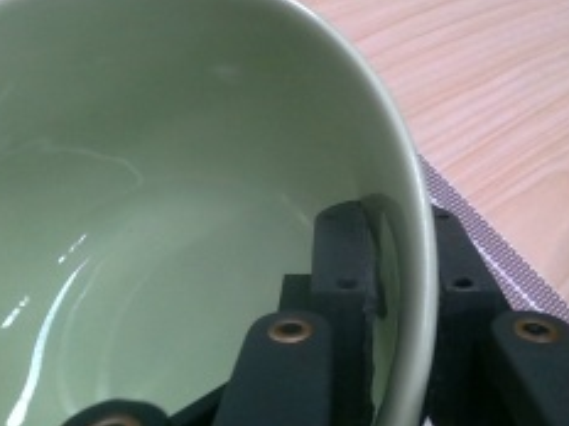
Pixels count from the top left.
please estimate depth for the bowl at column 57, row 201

I'd estimate 13.4 centimetres.

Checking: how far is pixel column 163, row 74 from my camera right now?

I'd say 11.7 centimetres.

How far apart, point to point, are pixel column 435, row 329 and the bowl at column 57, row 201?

Roughly 10.0 centimetres.

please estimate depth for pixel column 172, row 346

Close to 14.2 centimetres.

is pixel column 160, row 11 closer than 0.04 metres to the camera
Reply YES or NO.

NO.

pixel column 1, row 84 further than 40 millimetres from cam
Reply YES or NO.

YES.

